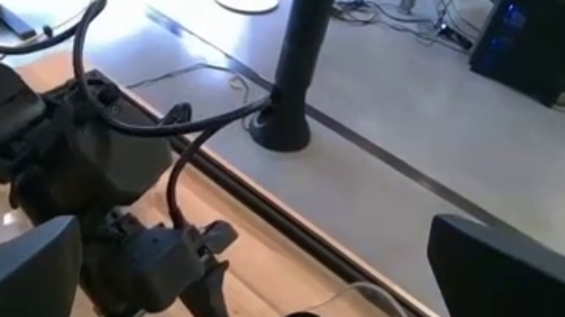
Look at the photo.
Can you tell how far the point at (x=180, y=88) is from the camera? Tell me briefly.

Roughly 7.5 feet from the viewpoint.

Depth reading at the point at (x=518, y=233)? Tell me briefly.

6.6 feet from the camera.

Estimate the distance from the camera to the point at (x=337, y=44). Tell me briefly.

It's 9.3 feet away.

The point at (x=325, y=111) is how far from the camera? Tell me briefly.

Estimated at 7.8 feet.

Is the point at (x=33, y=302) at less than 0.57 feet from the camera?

yes

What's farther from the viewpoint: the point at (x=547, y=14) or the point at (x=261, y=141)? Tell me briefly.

The point at (x=547, y=14) is more distant.

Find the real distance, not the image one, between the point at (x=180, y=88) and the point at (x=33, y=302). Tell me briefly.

7.4 feet or so.

